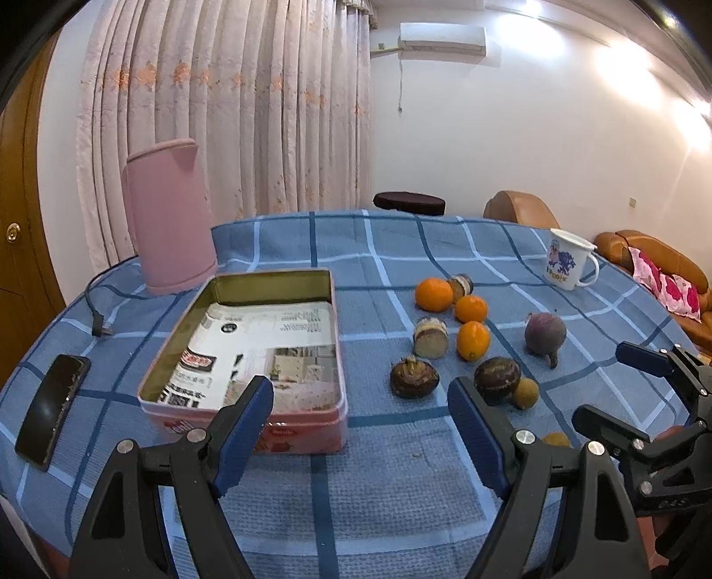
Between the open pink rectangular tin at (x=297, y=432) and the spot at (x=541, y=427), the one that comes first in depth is the open pink rectangular tin at (x=297, y=432).
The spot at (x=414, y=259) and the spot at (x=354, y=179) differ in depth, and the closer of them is the spot at (x=414, y=259).
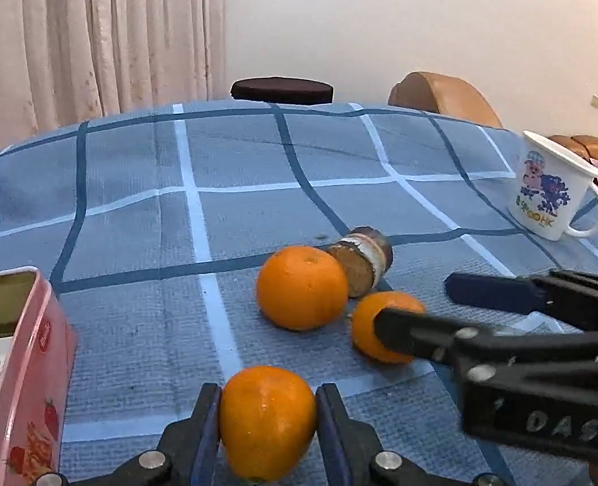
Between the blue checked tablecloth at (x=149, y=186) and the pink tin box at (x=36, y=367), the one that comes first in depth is the pink tin box.
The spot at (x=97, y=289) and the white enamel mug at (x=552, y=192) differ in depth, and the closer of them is the spot at (x=97, y=289).
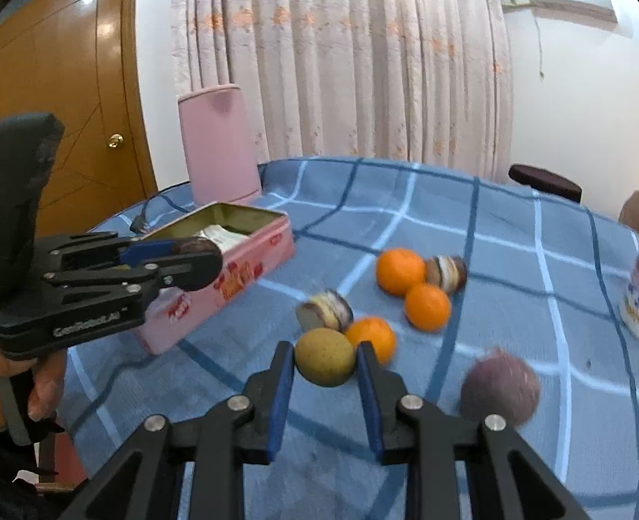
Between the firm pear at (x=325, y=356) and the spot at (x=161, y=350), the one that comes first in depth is the firm pear at (x=325, y=356).
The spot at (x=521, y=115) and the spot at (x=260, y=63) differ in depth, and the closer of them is the spot at (x=260, y=63).
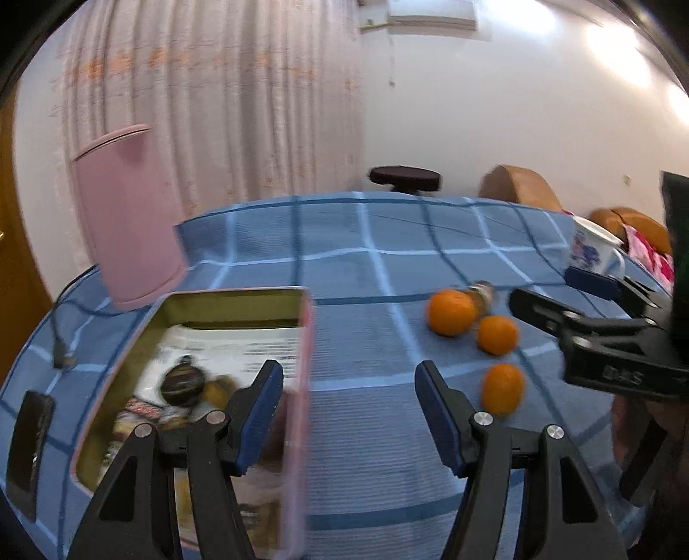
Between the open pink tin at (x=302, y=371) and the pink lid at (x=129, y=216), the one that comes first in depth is the open pink tin.
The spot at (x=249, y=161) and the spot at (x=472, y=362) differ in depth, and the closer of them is the spot at (x=472, y=362).
